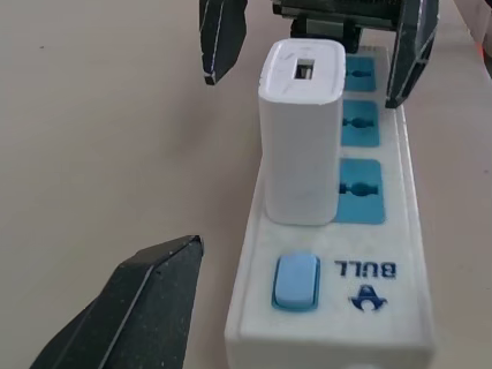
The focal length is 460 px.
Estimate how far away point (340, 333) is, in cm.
11.7
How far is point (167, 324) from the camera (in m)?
0.08
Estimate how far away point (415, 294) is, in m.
0.13
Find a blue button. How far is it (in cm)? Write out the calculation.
Pixel: (297, 271)
Edges: (274, 281), (318, 281)
Apparent span = 318 - 274 = 44 px
True span ≈ 1.2 cm
Depth = focal length × true span / apparent span = 460 × 1.2 / 44 = 12.5 cm
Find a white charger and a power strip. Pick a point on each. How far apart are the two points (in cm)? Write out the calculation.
White charger: pixel (302, 78), depth ≈ 12.0 cm
Power strip: pixel (364, 329), depth ≈ 11.9 cm
Difference in the image plane ≈ 6.8 cm
Depth difference = 12.0 - 11.9 = 0.1 cm
Total distance = √(difference in the image plane² + depth difference²) = √(6.8² + 0.1²) = 6.8 cm
